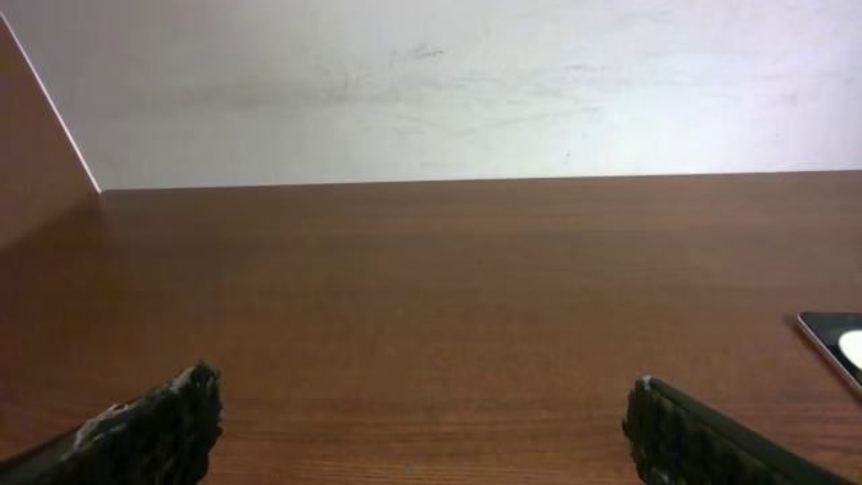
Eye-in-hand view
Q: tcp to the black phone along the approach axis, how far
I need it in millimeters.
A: About 199 millimetres.
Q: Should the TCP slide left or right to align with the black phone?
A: Right.
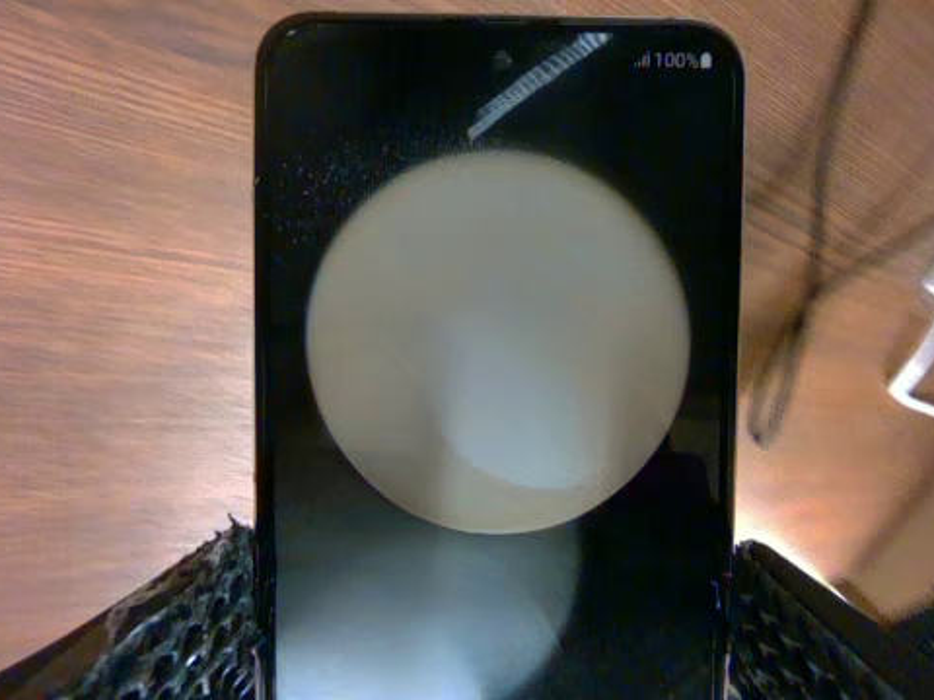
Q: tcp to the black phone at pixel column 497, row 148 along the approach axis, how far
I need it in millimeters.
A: About 18 millimetres.
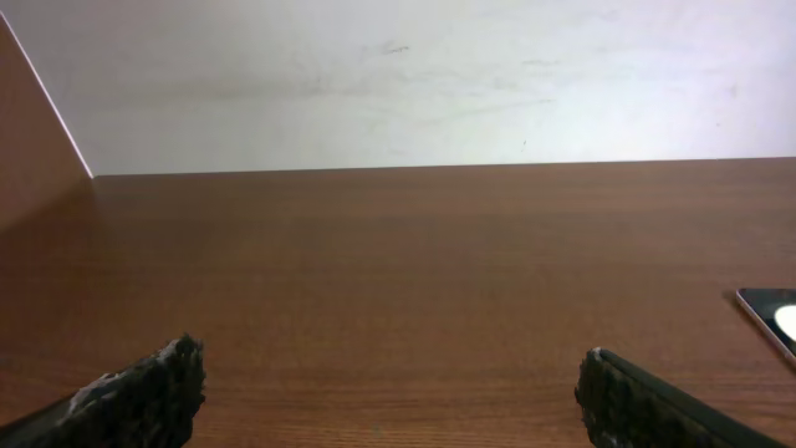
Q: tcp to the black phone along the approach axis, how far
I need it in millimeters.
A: About 200 millimetres.
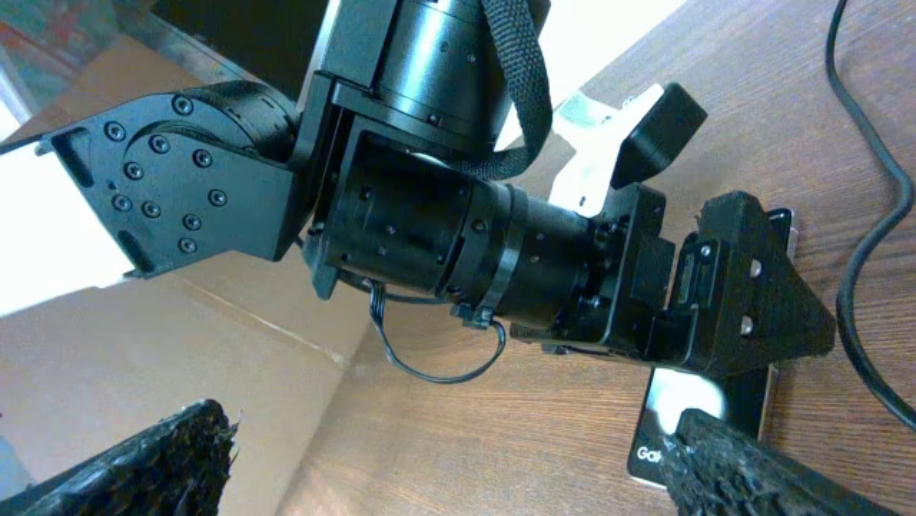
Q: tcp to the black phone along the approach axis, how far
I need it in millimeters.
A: About 109 millimetres.
